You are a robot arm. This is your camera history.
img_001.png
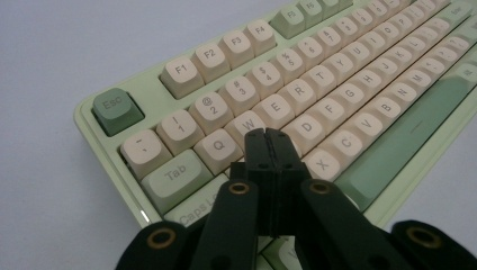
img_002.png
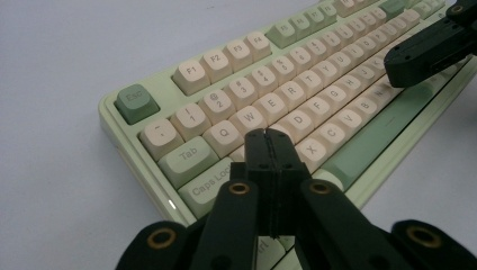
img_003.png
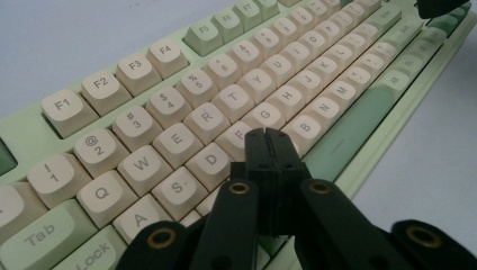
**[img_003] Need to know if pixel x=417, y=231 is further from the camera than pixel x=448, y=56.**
No.

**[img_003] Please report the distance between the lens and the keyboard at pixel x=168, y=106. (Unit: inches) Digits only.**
4.7

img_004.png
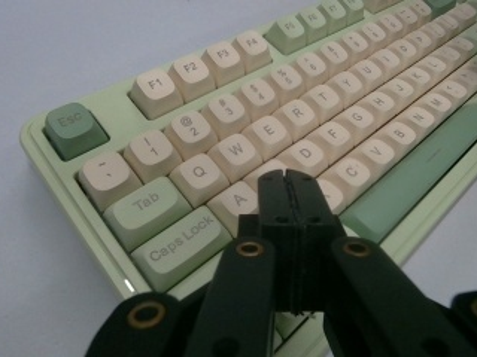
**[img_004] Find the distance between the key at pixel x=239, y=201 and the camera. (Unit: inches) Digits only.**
4.9

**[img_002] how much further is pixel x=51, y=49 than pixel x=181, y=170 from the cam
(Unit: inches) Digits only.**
3.2

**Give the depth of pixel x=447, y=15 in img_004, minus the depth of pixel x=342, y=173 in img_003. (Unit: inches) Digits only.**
3.8

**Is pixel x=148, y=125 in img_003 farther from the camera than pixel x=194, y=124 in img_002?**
No.

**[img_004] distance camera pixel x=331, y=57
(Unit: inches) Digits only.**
6.8

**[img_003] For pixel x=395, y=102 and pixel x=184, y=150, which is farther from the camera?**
pixel x=395, y=102

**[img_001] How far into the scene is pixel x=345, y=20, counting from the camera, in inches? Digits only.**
6.6

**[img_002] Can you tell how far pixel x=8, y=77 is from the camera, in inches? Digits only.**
7.2

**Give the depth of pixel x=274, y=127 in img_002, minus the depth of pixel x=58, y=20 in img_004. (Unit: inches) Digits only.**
-3.1

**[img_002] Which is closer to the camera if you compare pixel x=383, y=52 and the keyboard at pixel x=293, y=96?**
keyboard at pixel x=293, y=96

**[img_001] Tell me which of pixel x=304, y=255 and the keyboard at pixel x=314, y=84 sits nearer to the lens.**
pixel x=304, y=255

